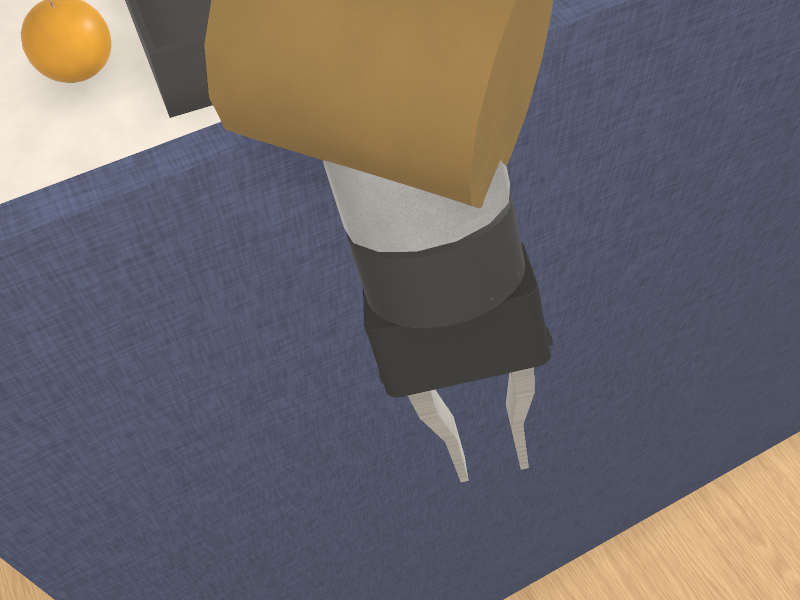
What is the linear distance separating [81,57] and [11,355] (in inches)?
19.10

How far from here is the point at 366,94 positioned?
302 mm

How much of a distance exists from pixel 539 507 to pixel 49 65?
0.743 metres

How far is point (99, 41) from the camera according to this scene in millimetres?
816

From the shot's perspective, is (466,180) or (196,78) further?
(196,78)

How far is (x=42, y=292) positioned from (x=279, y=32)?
0.554 feet

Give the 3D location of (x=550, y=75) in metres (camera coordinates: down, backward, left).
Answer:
(-0.115, -0.446, -0.077)

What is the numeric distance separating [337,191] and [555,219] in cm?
24.0

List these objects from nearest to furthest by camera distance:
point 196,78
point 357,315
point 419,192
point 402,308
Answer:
1. point 419,192
2. point 402,308
3. point 357,315
4. point 196,78

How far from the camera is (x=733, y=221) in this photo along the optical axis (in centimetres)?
70.4

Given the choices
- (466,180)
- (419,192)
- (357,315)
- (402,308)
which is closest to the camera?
(466,180)

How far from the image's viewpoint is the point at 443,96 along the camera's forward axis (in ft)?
0.962

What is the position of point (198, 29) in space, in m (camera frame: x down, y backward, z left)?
(-0.276, -0.889, 0.206)

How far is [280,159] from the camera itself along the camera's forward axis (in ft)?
1.303

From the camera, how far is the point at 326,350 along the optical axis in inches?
21.47

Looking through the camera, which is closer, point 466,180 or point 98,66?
point 466,180

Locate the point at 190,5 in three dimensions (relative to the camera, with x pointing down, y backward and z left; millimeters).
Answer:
(-308, -911, 219)

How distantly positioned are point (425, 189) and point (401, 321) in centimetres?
7.1

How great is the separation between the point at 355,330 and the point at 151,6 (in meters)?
0.543

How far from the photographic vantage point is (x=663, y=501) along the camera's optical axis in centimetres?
144.5

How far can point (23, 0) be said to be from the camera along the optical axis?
3.034ft

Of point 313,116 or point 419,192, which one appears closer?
point 313,116

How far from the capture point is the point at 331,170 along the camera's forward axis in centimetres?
35.1
